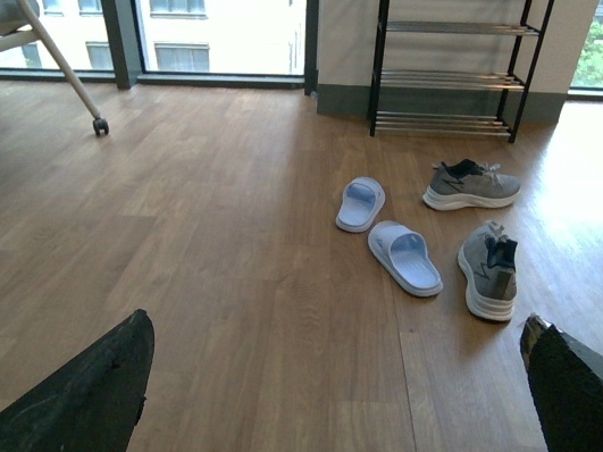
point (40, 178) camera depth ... 130.6 centimetres
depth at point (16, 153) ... 146.0 centimetres
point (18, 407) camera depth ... 6.7 centimetres
